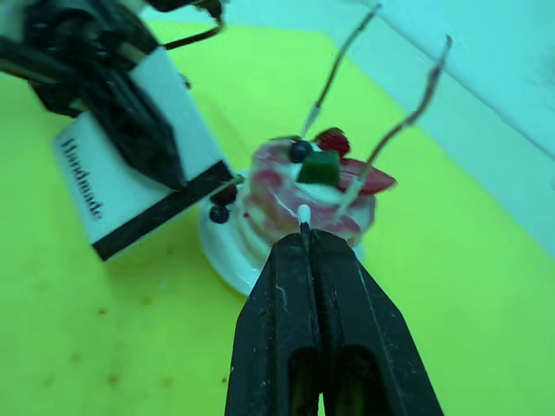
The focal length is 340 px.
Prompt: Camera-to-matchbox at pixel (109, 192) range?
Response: 162 millimetres.

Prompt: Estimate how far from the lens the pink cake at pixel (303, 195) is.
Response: 184 millimetres.

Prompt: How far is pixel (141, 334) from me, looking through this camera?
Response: 185 millimetres.

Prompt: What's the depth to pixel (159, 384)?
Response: 174 millimetres.

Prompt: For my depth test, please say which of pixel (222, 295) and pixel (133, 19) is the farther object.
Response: Pixel (222, 295).

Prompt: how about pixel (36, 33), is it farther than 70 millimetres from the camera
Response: Yes.

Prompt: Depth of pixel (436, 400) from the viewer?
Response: 54 millimetres.

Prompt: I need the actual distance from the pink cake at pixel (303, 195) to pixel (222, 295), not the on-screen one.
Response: 86 millimetres.

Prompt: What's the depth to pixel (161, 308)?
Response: 197 millimetres.

